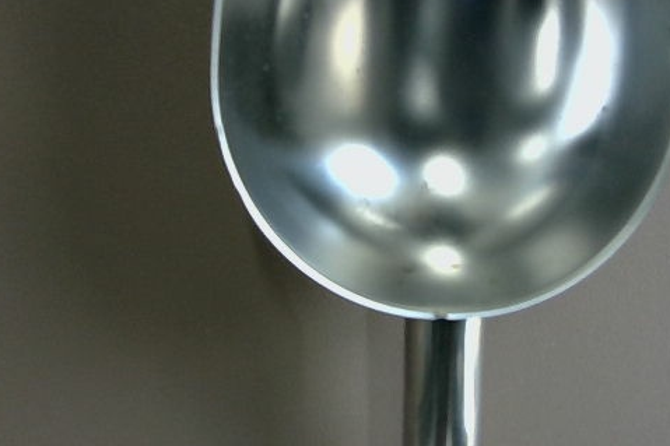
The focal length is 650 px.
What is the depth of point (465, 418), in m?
0.175
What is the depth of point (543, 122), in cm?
15.2
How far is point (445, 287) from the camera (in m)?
0.145
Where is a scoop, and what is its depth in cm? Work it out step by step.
Location: (449, 62)
Edge pixels: (228, 166), (665, 166)
Apparent size = 665 - 228 = 437 px
True size ~ 10.8 cm
Depth = focal length * true size / apparent size = 650 * 10.8 / 437 = 16.1 cm
